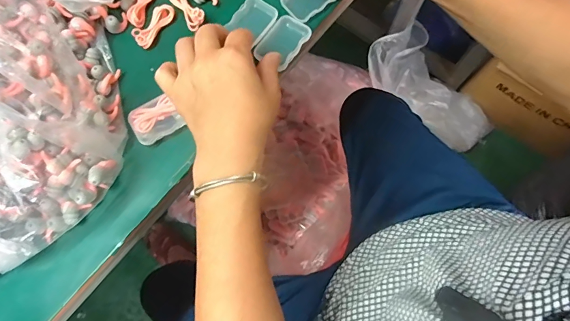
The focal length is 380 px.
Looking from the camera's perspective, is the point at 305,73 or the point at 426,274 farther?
the point at 305,73

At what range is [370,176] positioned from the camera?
21.19 inches

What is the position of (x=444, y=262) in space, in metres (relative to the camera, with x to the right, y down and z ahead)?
(0.133, 0.086, 0.325)

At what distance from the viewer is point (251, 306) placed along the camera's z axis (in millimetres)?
252

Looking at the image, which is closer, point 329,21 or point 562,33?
point 562,33

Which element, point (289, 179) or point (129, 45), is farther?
point (289, 179)

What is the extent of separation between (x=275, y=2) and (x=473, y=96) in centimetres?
88.1

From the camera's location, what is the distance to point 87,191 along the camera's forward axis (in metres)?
0.320

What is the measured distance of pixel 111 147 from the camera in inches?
12.79

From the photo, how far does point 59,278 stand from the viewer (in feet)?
1.047

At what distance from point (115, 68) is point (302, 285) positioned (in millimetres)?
344

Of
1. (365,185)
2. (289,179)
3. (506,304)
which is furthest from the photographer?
(289,179)

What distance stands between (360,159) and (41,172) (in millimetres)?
399

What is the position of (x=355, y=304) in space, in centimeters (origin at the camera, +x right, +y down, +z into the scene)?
(6.5, 13.4, 35.8)

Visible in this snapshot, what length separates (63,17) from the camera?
353 mm

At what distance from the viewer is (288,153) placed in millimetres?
803

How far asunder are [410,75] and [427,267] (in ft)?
2.356

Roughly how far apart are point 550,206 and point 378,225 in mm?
685

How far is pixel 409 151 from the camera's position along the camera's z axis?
536 millimetres

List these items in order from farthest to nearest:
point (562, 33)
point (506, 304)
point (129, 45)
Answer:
1. point (129, 45)
2. point (562, 33)
3. point (506, 304)

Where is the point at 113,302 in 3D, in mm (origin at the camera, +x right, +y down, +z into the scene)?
(-426, 354, 940)

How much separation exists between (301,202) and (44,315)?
50.0 cm

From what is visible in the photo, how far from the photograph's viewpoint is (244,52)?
29.5 cm
